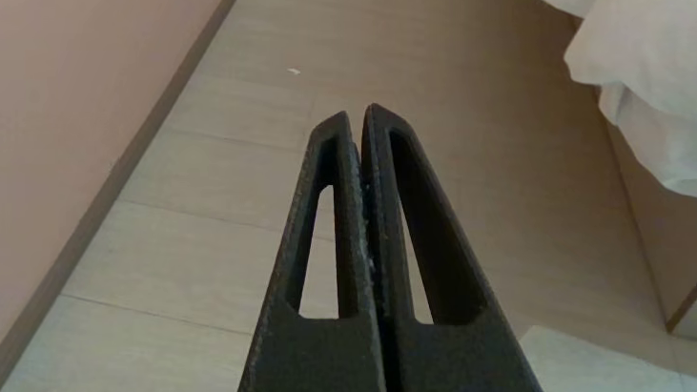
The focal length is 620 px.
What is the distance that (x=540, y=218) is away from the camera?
1.118m

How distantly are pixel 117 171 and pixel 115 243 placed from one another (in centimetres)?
13.3

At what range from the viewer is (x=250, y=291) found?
930mm

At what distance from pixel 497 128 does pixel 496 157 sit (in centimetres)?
9.9

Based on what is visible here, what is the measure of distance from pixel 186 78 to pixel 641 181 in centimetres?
88.5

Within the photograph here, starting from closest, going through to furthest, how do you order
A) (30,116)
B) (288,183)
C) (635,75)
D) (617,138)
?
(635,75)
(30,116)
(288,183)
(617,138)

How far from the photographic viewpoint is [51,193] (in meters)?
0.828

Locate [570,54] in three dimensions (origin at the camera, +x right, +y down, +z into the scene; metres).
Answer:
(0.250, -0.161, 0.719)

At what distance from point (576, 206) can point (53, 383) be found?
88.9cm

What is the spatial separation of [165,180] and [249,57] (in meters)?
0.430

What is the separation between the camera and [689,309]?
92.4 cm

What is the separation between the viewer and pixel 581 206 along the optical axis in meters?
1.150

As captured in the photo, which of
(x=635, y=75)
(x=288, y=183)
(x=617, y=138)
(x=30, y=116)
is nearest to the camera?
(x=635, y=75)

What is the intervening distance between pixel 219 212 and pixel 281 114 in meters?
0.296

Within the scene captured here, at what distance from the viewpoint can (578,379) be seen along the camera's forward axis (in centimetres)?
90.2

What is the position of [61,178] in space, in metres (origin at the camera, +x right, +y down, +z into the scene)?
(-0.401, -0.024, 0.845)

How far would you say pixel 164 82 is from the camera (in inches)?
46.10

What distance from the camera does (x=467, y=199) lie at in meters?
1.126

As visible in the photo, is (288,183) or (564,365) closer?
(564,365)

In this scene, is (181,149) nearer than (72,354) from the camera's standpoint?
No

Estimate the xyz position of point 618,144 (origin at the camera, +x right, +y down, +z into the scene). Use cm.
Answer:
(52.5, -10.3, 125.8)

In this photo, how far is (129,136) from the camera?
3.478 ft

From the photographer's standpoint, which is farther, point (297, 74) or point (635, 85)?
point (297, 74)
